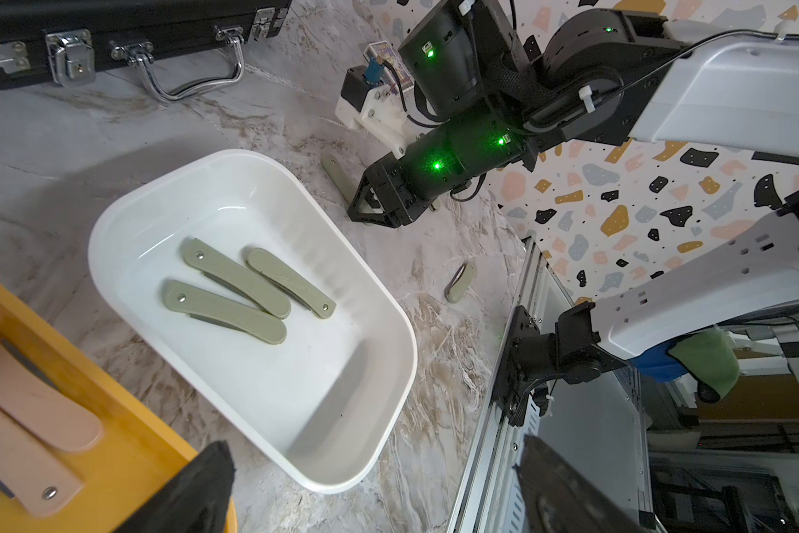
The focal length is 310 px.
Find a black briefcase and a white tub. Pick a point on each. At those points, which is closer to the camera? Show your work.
Black briefcase: pixel (26, 36), depth ≈ 19.9 cm
White tub: pixel (311, 394), depth ≈ 28.9 cm
Compare the depths: 19.9 < 28.9
Closer: black briefcase
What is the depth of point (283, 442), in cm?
26.0
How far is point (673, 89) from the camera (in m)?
0.199
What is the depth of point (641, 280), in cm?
66.9
